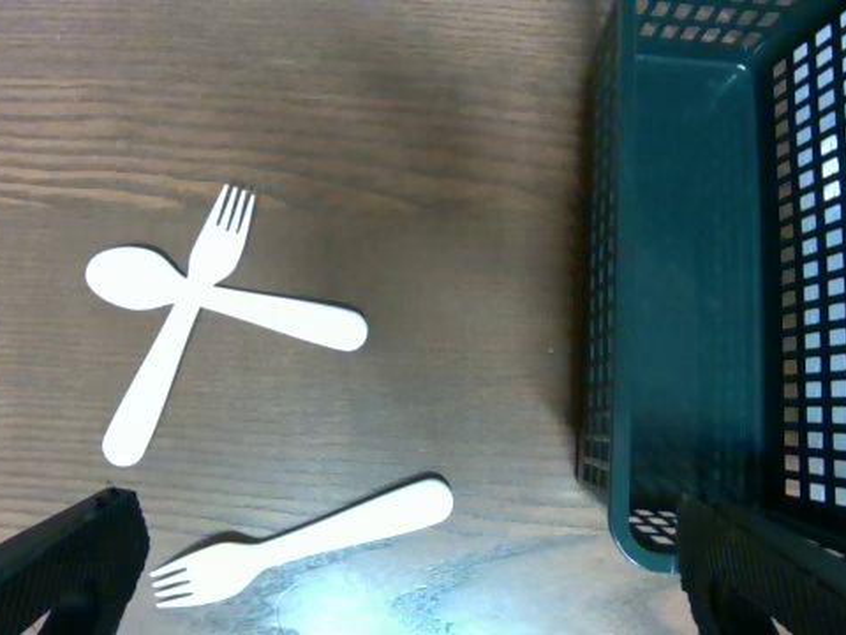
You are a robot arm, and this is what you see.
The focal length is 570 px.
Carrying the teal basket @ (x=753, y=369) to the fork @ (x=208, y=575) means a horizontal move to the left in the frame.
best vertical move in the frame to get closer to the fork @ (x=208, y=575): down
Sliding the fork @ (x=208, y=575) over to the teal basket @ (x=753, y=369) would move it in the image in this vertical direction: up.
